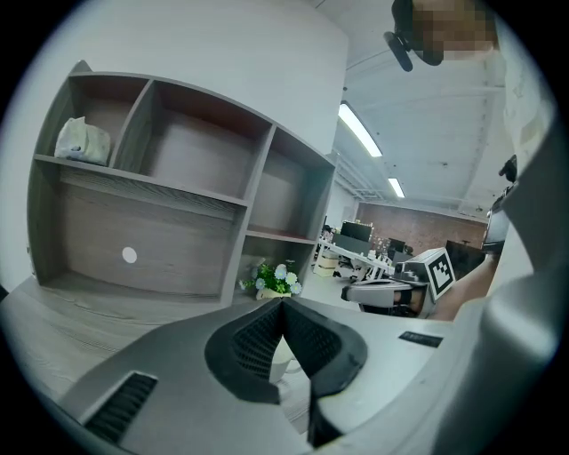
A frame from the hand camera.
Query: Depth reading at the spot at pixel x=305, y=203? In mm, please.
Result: 544
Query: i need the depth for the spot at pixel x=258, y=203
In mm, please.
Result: 453
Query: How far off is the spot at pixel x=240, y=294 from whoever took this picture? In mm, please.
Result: 484
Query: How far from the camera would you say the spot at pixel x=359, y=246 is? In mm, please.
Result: 2326
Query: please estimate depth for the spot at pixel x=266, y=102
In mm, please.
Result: 388
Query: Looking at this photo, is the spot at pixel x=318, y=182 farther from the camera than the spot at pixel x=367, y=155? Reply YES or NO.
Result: NO
